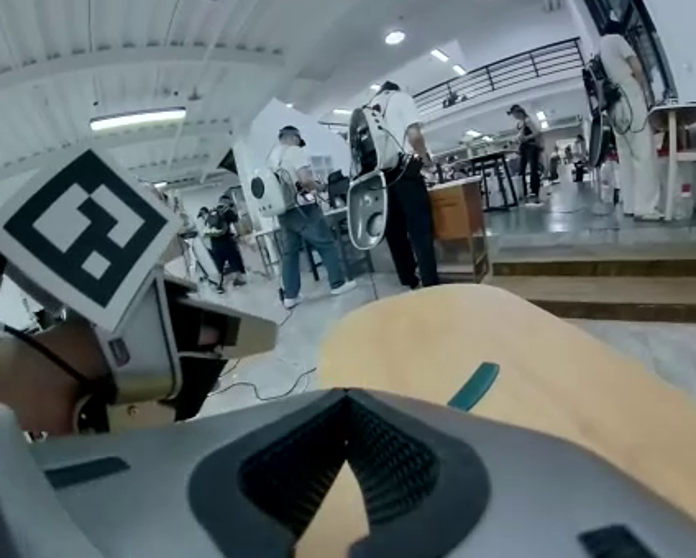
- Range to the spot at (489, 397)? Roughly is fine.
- 31 centimeters.
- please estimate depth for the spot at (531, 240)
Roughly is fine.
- Depth: 161 centimeters.
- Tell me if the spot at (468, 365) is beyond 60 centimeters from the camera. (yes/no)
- No
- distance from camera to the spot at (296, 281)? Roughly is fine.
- It's about 243 centimeters away.
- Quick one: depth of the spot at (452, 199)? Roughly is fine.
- That's 154 centimeters.
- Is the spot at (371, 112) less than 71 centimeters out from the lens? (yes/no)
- No
